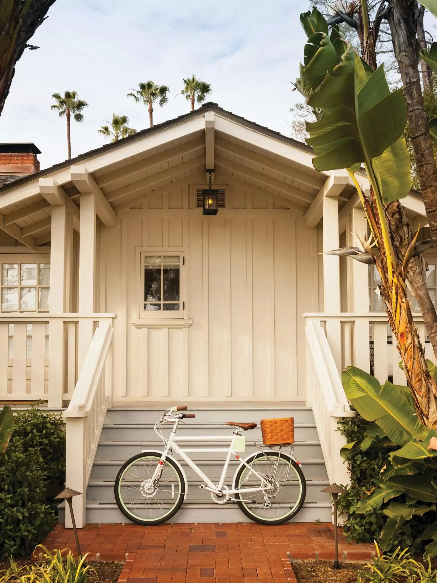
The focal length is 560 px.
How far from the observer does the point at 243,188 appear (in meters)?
8.24

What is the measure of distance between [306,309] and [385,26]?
10.1 m

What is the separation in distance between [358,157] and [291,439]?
2643mm

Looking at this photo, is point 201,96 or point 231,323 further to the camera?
point 201,96

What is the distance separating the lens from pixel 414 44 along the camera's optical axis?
4.91 m

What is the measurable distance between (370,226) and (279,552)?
331 centimetres

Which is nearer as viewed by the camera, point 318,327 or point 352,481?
point 352,481

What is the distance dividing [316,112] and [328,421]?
3.03 m

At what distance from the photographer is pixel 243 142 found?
6938mm

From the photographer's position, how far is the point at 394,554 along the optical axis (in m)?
4.19

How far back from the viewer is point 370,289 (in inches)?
331

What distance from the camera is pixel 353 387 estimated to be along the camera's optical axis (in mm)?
4793

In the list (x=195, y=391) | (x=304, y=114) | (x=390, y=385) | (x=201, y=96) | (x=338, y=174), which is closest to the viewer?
(x=390, y=385)

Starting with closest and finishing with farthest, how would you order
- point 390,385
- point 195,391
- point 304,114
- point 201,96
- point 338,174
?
point 390,385 < point 338,174 < point 195,391 < point 304,114 < point 201,96

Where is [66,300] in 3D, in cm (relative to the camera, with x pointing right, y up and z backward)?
(-187, -11, -686)

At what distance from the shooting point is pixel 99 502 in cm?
552

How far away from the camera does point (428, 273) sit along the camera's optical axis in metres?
8.50

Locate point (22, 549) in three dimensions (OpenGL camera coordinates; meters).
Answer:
(-1.59, -2.09, -4.51)

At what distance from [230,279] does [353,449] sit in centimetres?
362

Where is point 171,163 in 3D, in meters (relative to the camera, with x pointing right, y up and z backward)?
(-0.63, 1.74, -7.56)

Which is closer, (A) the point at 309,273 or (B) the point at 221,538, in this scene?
(B) the point at 221,538

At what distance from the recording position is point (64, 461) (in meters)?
5.83

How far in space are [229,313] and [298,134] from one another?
15928 mm
